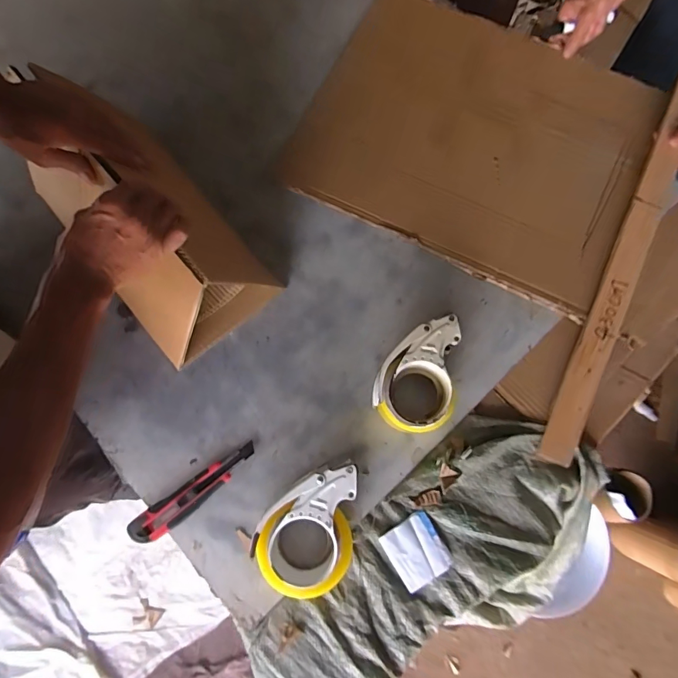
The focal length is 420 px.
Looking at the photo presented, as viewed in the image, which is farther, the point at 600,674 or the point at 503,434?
the point at 600,674

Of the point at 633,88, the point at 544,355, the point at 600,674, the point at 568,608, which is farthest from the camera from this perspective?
the point at 600,674

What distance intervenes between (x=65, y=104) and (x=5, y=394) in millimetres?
344

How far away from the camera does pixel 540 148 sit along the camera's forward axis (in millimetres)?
697

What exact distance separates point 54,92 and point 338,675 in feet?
2.533

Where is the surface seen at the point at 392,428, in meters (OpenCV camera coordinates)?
(0.072, 0.121, 0.574)

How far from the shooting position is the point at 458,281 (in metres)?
0.631

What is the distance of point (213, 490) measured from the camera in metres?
0.545

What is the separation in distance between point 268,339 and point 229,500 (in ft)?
0.729

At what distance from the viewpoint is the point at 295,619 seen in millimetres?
521

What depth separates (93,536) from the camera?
1.179 meters

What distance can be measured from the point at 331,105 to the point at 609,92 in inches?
18.40

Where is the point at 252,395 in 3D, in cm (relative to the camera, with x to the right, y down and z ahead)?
(-12.0, 7.9, 58.7)

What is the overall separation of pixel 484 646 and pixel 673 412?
0.924m

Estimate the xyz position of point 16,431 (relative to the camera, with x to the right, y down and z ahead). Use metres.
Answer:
(-0.269, 0.077, 0.352)

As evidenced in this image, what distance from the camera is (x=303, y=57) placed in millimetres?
747

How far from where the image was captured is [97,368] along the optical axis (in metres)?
0.592

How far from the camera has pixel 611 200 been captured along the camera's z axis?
2.184 ft

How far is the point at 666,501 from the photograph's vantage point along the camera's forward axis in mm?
1242

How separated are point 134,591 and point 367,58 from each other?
1.418 meters

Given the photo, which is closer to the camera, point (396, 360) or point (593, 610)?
point (396, 360)

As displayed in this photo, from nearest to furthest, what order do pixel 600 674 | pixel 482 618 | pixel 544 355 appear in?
pixel 544 355 → pixel 482 618 → pixel 600 674

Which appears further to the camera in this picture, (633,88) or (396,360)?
(633,88)
